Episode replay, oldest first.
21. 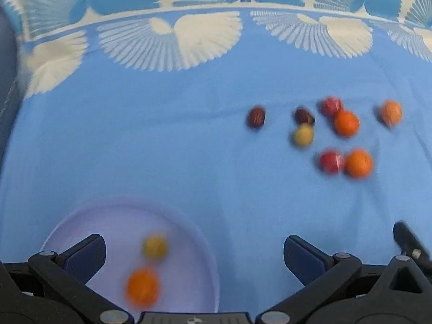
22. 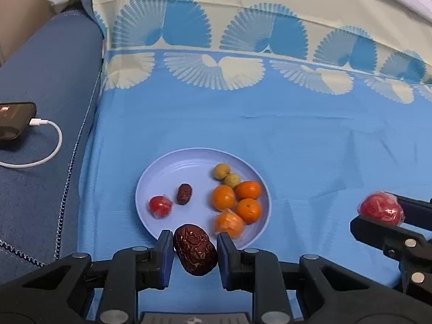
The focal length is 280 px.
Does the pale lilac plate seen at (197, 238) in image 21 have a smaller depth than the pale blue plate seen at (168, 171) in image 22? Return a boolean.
True
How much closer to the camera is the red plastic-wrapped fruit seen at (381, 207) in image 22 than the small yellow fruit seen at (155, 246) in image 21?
12 centimetres.
